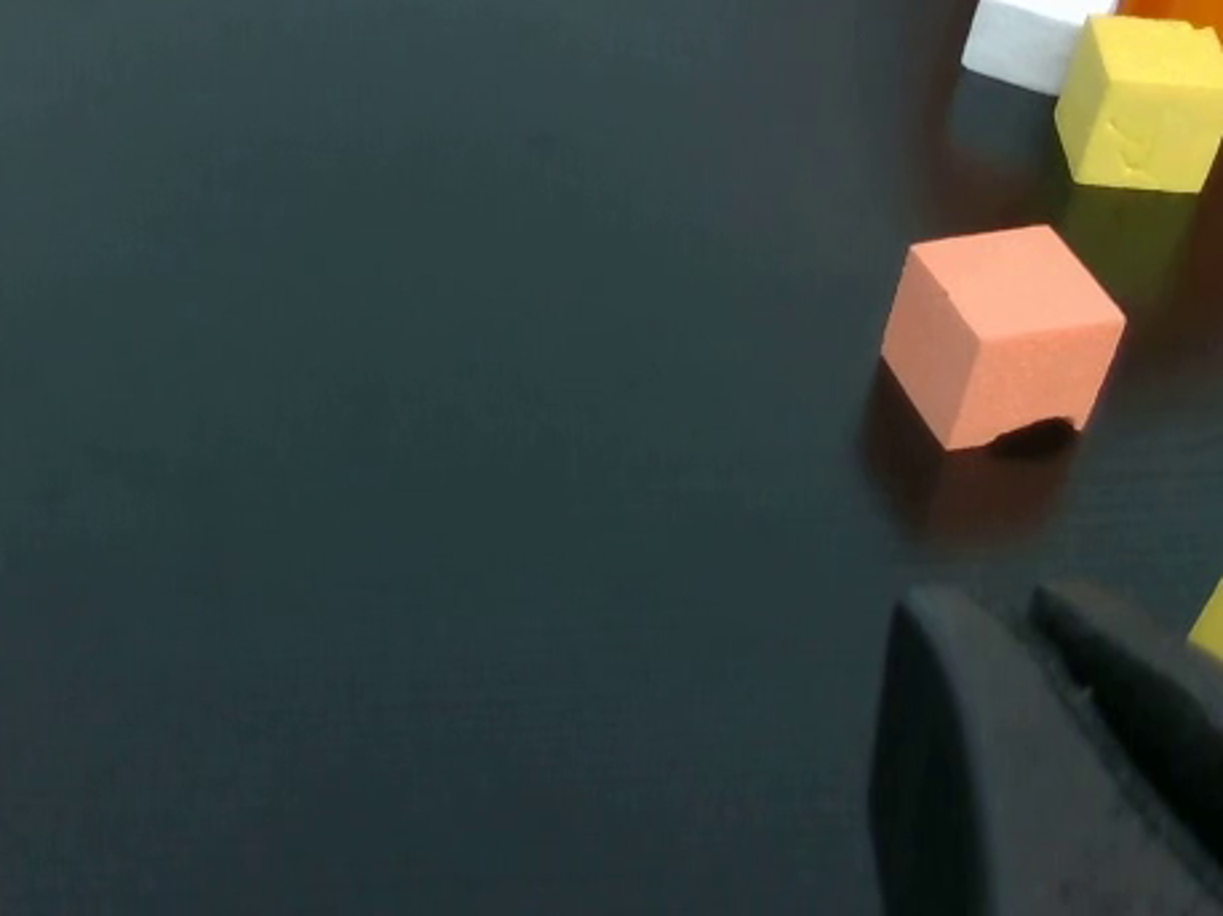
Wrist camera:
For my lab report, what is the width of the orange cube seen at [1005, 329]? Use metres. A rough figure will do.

Around 0.06m.

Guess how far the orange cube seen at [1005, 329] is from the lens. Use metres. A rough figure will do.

Around 0.37m.

